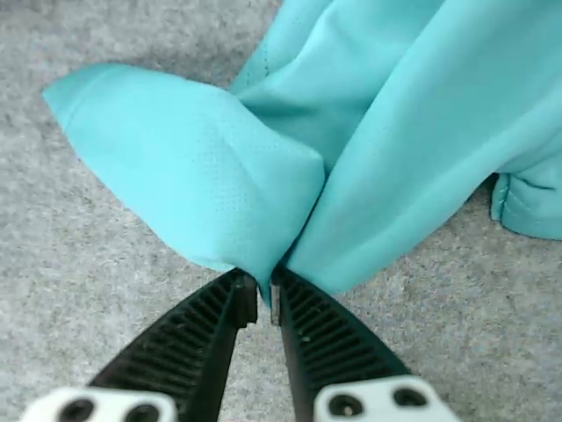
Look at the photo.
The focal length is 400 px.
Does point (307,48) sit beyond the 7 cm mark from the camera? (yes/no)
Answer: Yes
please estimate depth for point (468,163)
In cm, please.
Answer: 13.0
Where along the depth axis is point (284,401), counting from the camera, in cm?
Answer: 18.5
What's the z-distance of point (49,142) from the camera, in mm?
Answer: 150
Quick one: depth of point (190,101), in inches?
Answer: 4.8
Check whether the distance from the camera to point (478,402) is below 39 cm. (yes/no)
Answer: Yes
